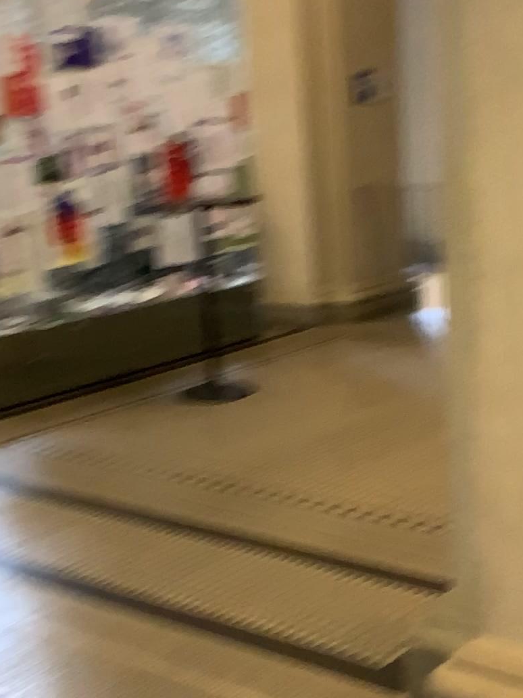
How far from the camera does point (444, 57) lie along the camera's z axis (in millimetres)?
2282

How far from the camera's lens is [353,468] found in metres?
4.82

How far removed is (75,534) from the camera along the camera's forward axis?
426 centimetres

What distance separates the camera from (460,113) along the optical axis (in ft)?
7.43

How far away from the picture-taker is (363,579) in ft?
11.7

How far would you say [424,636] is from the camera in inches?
118

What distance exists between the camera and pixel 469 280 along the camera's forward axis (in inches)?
91.7

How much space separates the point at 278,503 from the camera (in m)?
4.43

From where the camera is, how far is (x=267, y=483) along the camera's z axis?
470 cm

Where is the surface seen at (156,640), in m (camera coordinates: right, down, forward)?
(-0.32, 0.89, 3.29)
